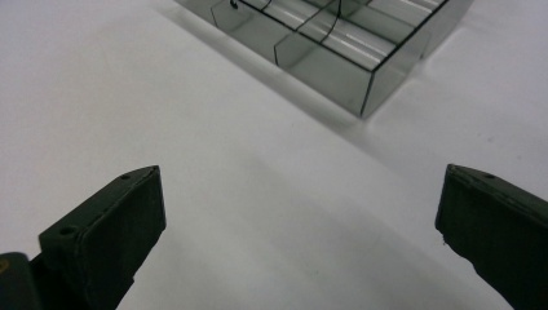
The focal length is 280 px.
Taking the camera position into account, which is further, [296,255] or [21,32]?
[21,32]

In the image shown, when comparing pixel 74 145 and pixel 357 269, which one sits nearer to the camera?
pixel 357 269

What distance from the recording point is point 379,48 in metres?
0.185

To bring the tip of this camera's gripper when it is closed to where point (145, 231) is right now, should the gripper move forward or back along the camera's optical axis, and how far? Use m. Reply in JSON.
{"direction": "back", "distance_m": 0.034}

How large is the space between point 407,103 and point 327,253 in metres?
0.100

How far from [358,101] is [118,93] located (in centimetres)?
15.9

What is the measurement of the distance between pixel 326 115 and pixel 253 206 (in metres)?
0.068

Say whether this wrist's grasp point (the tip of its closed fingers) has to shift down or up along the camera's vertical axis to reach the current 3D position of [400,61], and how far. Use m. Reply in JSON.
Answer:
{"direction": "up", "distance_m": 0.053}

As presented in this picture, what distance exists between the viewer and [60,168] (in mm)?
167

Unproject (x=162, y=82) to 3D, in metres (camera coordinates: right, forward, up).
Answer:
(-0.077, 0.194, 0.050)

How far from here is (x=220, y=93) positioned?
7.23 inches

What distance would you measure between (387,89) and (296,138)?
58mm

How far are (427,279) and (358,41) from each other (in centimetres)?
14.8

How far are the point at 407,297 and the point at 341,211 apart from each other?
0.148 feet

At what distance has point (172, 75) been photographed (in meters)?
0.196

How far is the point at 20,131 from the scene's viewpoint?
0.185m

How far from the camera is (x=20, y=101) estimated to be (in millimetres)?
198

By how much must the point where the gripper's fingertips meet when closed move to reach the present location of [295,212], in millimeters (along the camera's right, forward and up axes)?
(2, 28, -22)

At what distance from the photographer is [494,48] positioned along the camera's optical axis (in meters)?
0.180

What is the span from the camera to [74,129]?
0.181 m

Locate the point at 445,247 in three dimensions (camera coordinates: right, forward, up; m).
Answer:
(0.078, 0.126, -0.042)

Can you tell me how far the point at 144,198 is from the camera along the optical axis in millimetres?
78

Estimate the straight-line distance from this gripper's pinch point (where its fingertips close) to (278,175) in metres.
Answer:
0.040

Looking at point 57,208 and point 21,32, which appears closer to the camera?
point 57,208

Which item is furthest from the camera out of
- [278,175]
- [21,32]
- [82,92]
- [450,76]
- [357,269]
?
[21,32]

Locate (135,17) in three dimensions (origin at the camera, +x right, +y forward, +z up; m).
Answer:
(-0.116, 0.233, 0.115)

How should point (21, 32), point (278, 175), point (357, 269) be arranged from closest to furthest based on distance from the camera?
point (357, 269)
point (278, 175)
point (21, 32)
